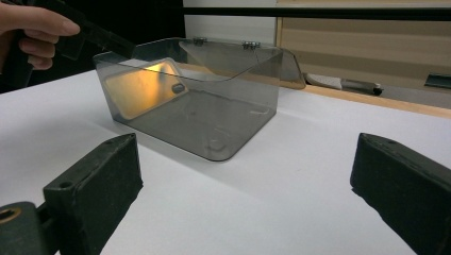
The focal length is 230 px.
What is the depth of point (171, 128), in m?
0.283
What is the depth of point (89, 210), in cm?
6.3
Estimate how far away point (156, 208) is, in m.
0.213
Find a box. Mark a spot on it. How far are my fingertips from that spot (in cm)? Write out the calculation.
Where the fingertips would meet: at (243, 144), depth: about 11.2 cm
Box: at (191, 92), depth: about 23.5 cm
Ahead = object depth - fingertip depth = 23.5 - 11.2 = 12.3 cm
Right of the fingertips: about -4.2 cm
Down from the fingertips: about -4.4 cm
Distance = sqrt(ahead^2 + right^2 + down^2) = sqrt(12.3^2 + (-4.2)^2 + (-4.4)^2) = 13.7 cm
